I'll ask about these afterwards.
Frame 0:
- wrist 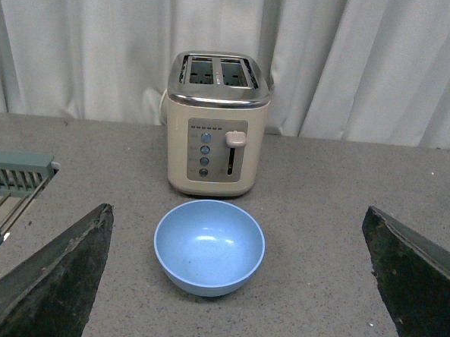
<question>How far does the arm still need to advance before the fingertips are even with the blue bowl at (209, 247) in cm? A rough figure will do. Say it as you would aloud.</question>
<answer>twenty-three centimetres</answer>
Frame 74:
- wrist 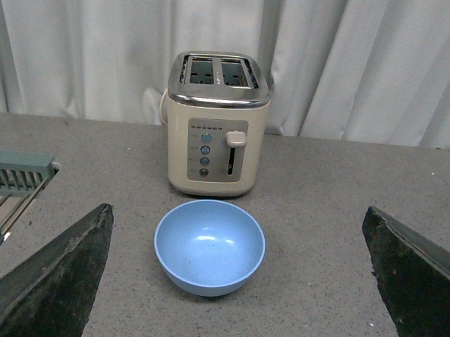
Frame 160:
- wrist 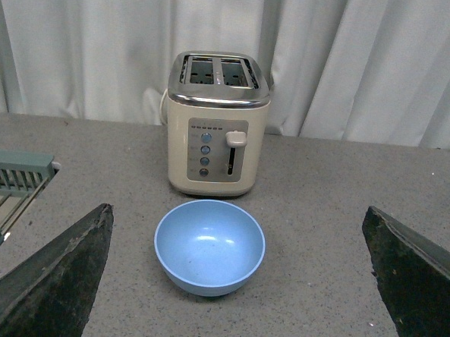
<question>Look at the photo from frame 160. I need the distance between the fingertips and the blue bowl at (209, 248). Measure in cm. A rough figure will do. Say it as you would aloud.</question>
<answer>thirty-four centimetres</answer>
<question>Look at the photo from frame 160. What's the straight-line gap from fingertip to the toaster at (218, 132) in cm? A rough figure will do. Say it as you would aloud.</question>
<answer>thirty-three centimetres</answer>
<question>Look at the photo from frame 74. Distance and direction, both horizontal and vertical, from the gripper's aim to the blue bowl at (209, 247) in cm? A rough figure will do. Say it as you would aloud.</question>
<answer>left one centimetre, down twenty-five centimetres</answer>
